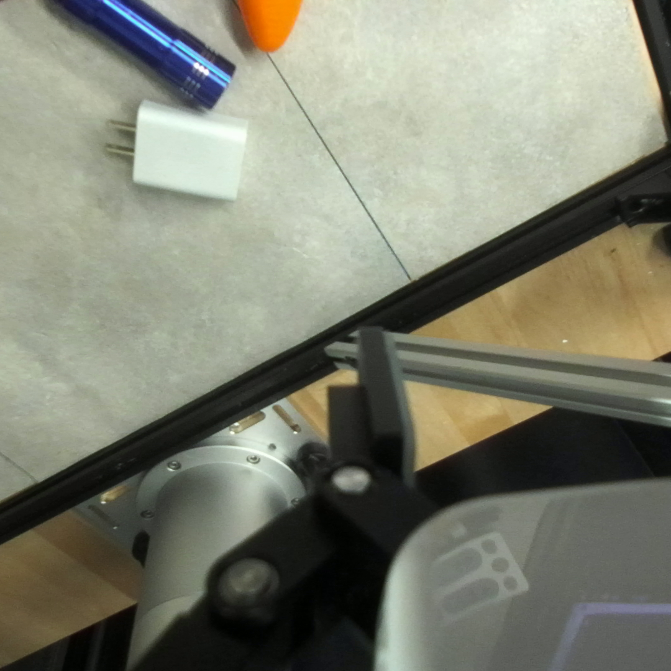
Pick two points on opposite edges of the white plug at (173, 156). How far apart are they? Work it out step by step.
True size: about 3.9 cm
Edge pixels: (168, 189), (182, 110)
Apparent size = sqrt((182 - 168)^2 + (189 - 110)^2) = 80 px
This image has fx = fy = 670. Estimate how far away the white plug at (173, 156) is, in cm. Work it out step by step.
Depth = focal length * true size / apparent size = 670 * 3.9 / 80 = 32.7 cm
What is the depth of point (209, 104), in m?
0.32
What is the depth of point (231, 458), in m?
0.47
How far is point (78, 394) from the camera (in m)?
0.43
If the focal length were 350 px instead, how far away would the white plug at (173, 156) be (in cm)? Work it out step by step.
Depth = focal length * true size / apparent size = 350 * 3.9 / 80 = 17.1 cm
